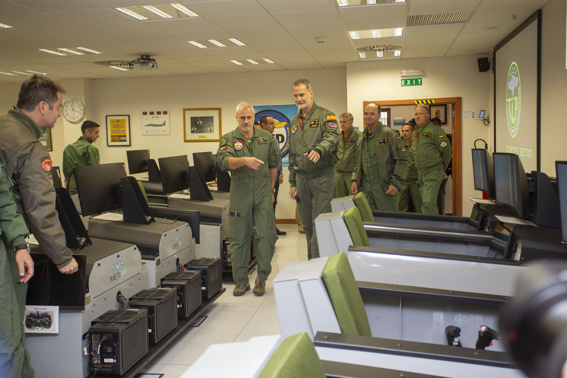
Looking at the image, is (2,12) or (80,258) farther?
(2,12)

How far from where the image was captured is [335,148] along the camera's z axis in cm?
366

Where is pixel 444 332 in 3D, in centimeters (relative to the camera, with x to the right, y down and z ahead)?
(64, 57, 169)

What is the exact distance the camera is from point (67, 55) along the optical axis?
6172 mm

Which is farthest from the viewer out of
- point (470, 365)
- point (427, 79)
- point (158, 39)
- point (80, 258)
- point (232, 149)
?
point (427, 79)

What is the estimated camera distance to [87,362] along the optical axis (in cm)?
217

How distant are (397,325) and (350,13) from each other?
3566 millimetres

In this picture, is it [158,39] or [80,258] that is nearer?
[80,258]

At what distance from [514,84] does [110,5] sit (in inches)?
183

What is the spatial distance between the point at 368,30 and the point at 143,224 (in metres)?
3.63

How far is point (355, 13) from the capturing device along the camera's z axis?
441 centimetres

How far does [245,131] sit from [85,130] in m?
2.97

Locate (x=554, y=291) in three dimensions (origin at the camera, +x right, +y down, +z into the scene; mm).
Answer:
(220, 83, 345)

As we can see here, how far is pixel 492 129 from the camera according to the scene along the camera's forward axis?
6508 mm

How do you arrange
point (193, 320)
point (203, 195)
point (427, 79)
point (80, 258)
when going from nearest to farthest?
point (80, 258) → point (193, 320) → point (203, 195) → point (427, 79)

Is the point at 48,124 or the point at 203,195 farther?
the point at 203,195

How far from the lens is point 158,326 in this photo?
2539mm

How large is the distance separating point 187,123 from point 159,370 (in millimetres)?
6339

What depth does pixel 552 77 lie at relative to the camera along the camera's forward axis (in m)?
4.07

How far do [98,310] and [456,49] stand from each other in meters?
6.03

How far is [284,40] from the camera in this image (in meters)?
5.47

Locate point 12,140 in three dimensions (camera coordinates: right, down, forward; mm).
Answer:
(-1264, -229, 1987)

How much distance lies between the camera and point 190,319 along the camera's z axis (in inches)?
116
